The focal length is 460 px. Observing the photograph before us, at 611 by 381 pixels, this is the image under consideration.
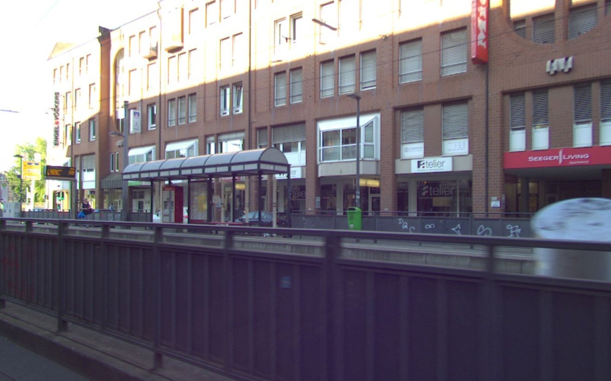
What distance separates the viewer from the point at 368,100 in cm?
2477

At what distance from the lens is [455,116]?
22399 millimetres

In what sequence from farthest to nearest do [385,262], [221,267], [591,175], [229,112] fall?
[229,112]
[591,175]
[385,262]
[221,267]

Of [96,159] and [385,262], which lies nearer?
[385,262]

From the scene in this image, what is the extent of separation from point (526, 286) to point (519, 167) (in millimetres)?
13545

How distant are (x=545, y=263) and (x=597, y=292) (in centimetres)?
165

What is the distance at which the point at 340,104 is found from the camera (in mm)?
25746

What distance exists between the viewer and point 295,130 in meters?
28.1

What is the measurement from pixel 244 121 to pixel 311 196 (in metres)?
7.33

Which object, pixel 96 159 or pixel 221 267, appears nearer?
pixel 221 267

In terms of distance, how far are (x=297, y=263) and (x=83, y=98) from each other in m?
39.7

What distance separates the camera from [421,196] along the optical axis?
86.5 feet

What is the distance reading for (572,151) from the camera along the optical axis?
63.6 feet

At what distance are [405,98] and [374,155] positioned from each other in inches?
124

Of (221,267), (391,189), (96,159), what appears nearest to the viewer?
(221,267)

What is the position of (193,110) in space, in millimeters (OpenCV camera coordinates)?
(-8374, -5788, 33855)

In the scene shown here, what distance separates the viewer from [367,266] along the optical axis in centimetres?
1087

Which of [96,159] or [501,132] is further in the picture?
[96,159]

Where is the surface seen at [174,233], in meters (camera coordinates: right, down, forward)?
(-5.55, 1.77, 19.01)

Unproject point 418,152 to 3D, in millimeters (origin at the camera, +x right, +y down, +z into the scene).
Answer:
(5627, -1848, 23542)

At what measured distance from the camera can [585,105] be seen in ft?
63.4

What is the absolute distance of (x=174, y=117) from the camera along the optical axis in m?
35.1

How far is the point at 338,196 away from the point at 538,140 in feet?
40.0
